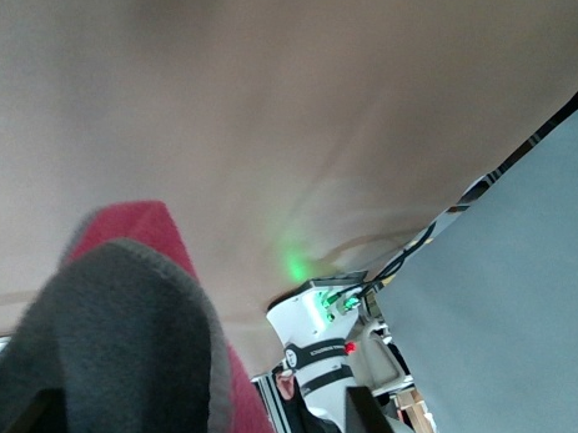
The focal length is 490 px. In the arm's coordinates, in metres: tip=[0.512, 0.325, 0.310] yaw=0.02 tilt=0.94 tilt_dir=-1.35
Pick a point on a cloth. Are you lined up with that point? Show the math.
Cloth: pixel (136, 341)
Where the gripper would land if it went straight down: (168, 237)
Gap right in the picture ~ -0.018 m
Gap up in the picture ~ 0.015 m, ignoring height (the point only appears below the landing spot because of the viewpoint)
Picture right, in the arm's axes = (cos(yaw), sin(yaw)) = (cos(0.02), sin(0.02)) = (1.000, 0.020)
Picture up, in the arm's axes = (-sin(yaw), cos(yaw)) = (-0.020, 1.000)
Move = gap right * picture right + gap up * picture up = -0.018 * (1.000, 0.020) + 0.015 * (-0.020, 1.000) = (-0.018, 0.015) m
Goal = tip + move = (0.512, 0.325) + (-0.018, 0.015) = (0.494, 0.340) m
Length of the move = sqrt((-0.018)**2 + 0.015**2) = 0.023 m
Lined up (within 0.02 m)? 0.023 >= 0.02, so no
